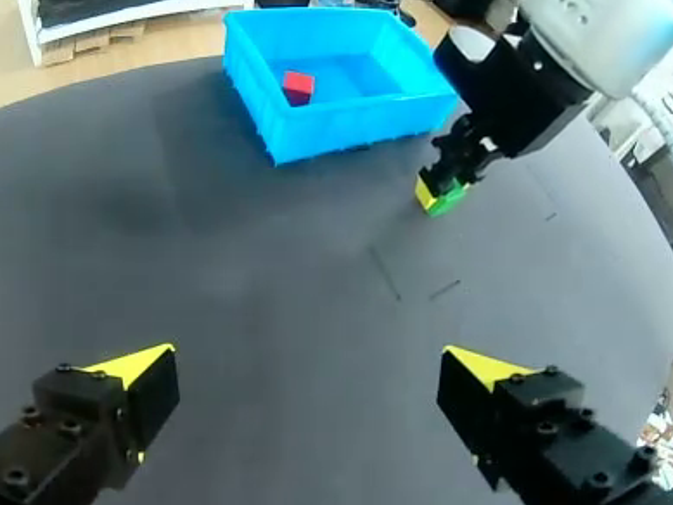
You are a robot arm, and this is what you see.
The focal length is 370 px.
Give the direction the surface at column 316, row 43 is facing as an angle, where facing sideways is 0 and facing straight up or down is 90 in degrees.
6°
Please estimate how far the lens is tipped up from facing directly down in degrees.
31°
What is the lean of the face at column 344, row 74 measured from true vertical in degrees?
88°
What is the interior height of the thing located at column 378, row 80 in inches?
2.6 inches
